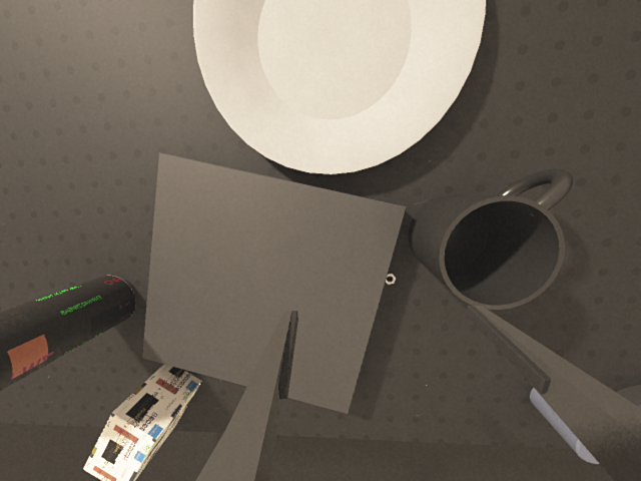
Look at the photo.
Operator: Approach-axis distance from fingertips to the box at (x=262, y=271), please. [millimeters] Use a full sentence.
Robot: The remaining forward travel before the fingers are even with the box at (x=262, y=271) is 121 millimeters.
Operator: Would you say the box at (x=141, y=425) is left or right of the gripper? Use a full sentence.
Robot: To center on the box at (x=141, y=425), the arm must translate left.
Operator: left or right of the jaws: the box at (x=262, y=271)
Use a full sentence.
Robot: Relative to the end effector, the box at (x=262, y=271) falls on the left.
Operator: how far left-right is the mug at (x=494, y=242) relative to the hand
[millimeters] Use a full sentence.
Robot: Measured left/right from the fingertips, the mug at (x=494, y=242) sits 123 millimeters to the right.
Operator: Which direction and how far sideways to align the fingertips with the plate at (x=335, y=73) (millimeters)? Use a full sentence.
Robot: Compared with the fingertips, the plate at (x=335, y=73) sits off to the side by 12 millimeters to the left.
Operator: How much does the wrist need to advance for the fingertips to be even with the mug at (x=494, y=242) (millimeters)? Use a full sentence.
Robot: The remaining forward travel before the fingers are even with the mug at (x=494, y=242) is 115 millimeters.
